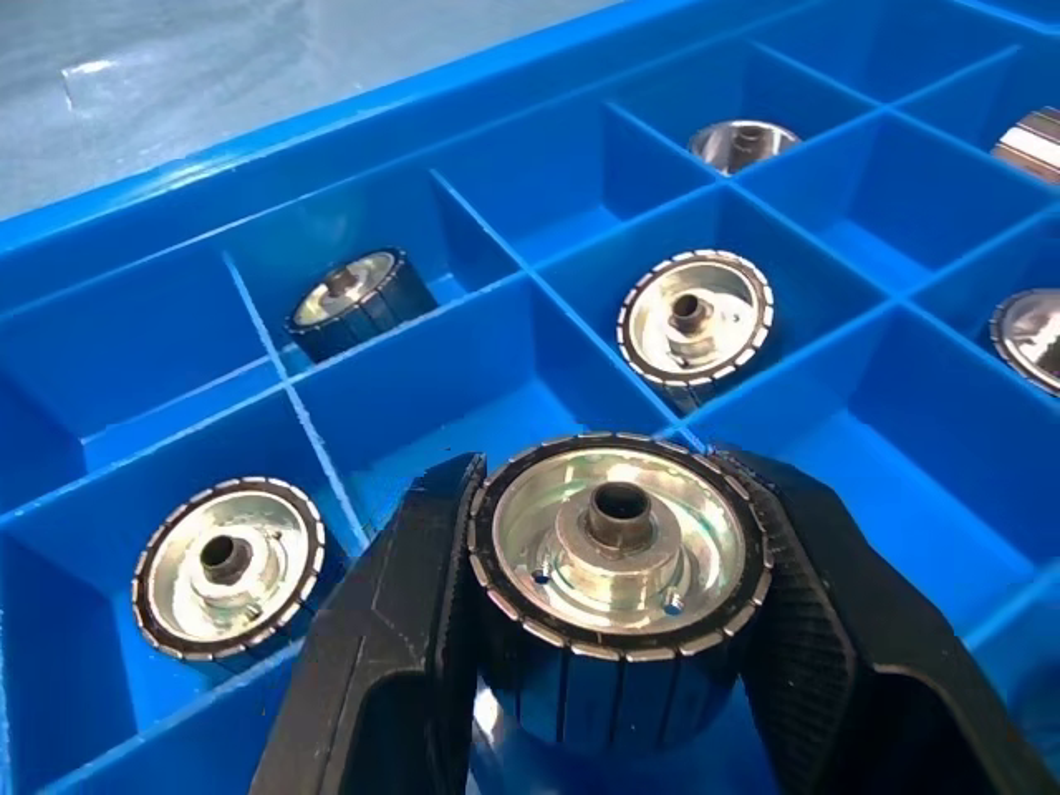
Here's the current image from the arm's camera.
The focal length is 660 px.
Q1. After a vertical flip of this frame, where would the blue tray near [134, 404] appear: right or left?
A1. left

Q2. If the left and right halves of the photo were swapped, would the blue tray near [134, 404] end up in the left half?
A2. no

